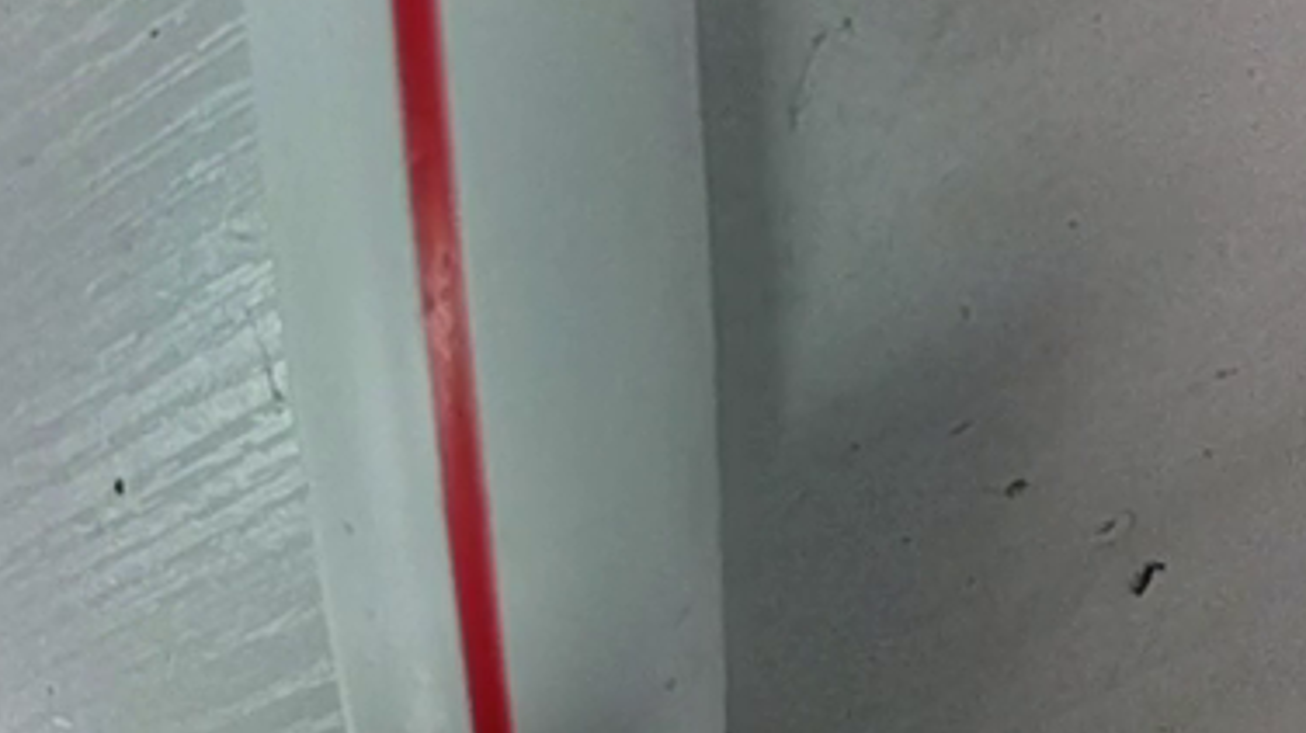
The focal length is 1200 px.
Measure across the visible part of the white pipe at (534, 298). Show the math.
Real size ≈ 2.7 cm
Edges: (286, 319), (705, 285)
Size in pixels = √((705 - 286)² + (319 - 285)²) = 420 px
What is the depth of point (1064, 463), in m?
0.08
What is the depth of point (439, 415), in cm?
7.1
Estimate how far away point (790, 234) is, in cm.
8.1
